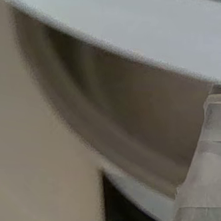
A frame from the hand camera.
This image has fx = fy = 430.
The spot at (100, 123) has a depth from the camera of 20 cm.
The range from the camera to the spot at (53, 153) is 34 cm.
From the lens, the spot at (36, 100) is about 36 cm away.
Measured from the camera, the spot at (18, 162) is 34 cm away.
From the spot at (36, 100) to the spot at (11, 111) it is 2 cm.
The camera sees the spot at (11, 111) at a depth of 36 cm.
The depth of the spot at (56, 156) is 33 cm.
